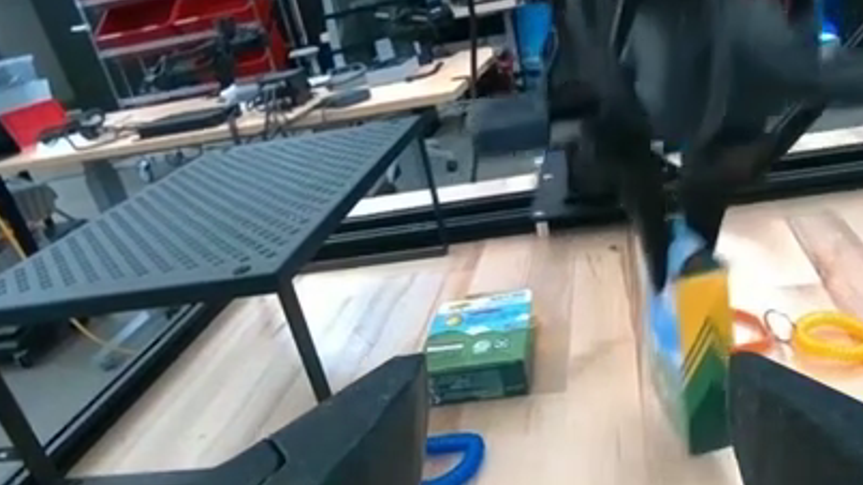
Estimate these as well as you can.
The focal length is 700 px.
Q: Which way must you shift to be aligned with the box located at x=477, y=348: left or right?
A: left
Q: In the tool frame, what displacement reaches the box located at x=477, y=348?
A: 3.8 cm left, 15.0 cm down, 31.5 cm forward
